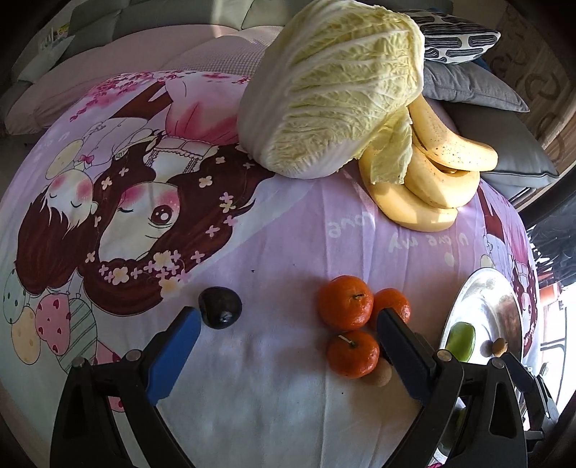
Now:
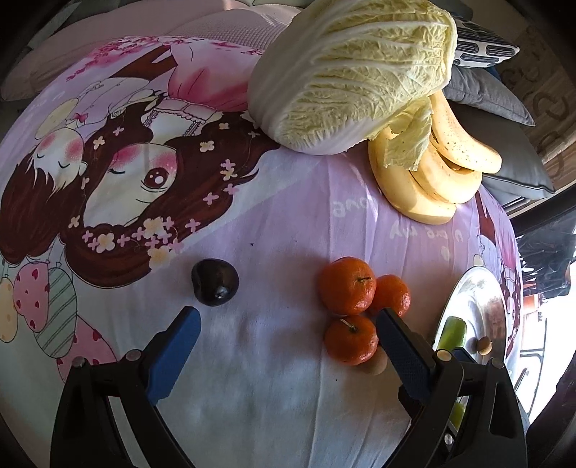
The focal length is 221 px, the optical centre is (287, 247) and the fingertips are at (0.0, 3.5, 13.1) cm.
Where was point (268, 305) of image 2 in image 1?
[271, 326]
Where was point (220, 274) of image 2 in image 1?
[223, 300]
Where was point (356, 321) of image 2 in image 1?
[355, 336]
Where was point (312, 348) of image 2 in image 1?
[315, 364]
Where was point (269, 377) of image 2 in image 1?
[275, 392]
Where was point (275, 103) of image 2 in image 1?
[261, 135]
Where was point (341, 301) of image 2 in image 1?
[339, 318]
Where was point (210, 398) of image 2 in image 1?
[221, 413]
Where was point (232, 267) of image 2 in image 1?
[234, 293]
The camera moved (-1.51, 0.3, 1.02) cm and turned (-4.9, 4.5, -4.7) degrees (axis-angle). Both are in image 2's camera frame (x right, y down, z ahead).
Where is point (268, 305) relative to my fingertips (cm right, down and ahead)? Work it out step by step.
In image 1: (271, 326)
Lens distortion: small
Without the rotation = (271, 326) rotated by (4.9, -4.5, 4.7) degrees = (248, 304)
Shift in x = 248 - 268 = -20 px
Pixels from centre = 248 - 287 = -39 px
Depth = (focal length · move right - pixels from centre · move ahead) / shift = (221 · (-1.51) - (-39) · 1.02) / (-20) = (-333.71 - (-39.78)) / (-20) = -293.93 / (-20) = 14.7 cm
Right of the camera = (x - centre x) · depth / focal length = (268 - 287) · 14.7 / 221 = -1.3 cm
Down from the camera = (y - centre y) · depth / focal length = (305 - 247) · 14.7 / 221 = 3.9 cm
From the fingertips = (right, down, depth) - fingertips = (-1.3, 3.9, 14.7) - (0.0, 3.5, 13.1) = (-1.3, 0.4, 1.6) cm
Would the fingertips close on that exact spot? maybe
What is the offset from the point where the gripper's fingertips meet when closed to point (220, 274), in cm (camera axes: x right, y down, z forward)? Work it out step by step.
In image 1: (223, 300)
Lens distortion: small
Without the rotation = (223, 300) rotated by (4.9, -4.5, 4.7) degrees = (201, 275)
Shift in x = 201 - 220 = -19 px
Pixels from centre = 201 - 287 = -86 px
Depth = (focal length · move right - pixels from centre · move ahead) / shift = (221 · (-1.51) - (-86) · 1.02) / (-19) = (-333.71 - (-87.72)) / (-19) = -245.99 / (-19) = 12.9 cm
Right of the camera = (x - centre x) · depth / focal length = (220 - 287) · 12.9 / 221 = -3.9 cm
Down from the camera = (y - centre y) · depth / focal length = (274 - 247) · 12.9 / 221 = 1.6 cm
From the fingertips = (right, down, depth) - fingertips = (-3.9, 1.6, 12.9) - (0.0, 3.5, 13.1) = (-3.9, -1.9, -0.2) cm
Would the fingertips close on that exact spot? maybe
